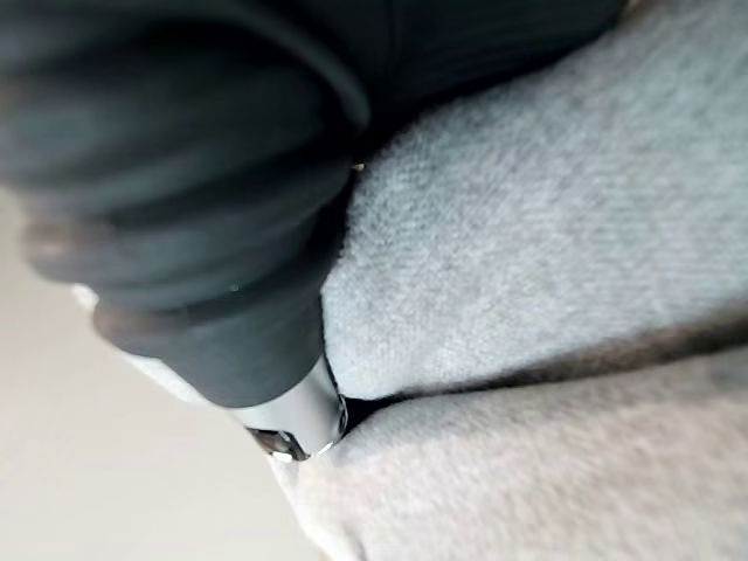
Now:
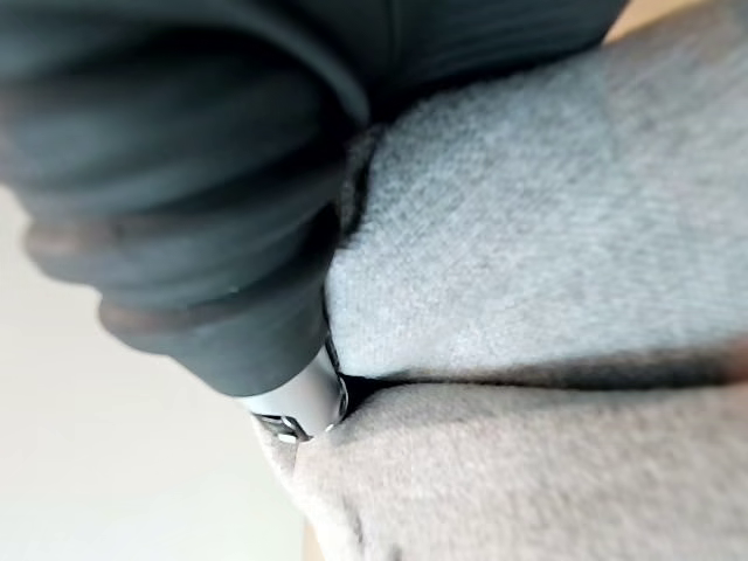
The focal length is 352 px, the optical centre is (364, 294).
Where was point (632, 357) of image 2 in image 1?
moved
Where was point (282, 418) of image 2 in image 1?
on the gripper
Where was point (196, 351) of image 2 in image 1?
on the gripper
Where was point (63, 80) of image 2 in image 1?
on the gripper
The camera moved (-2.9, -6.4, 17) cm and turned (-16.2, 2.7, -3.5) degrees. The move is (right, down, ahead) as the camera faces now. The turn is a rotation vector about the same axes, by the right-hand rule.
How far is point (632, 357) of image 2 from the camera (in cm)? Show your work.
Match in image 1: it moved, so can't triangulate
Depth by eye ≈ 7.5 cm
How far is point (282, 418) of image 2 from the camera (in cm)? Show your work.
Match in image 1: it moves with the camera, so can't triangulate
Depth by eye ≈ 8.7 cm
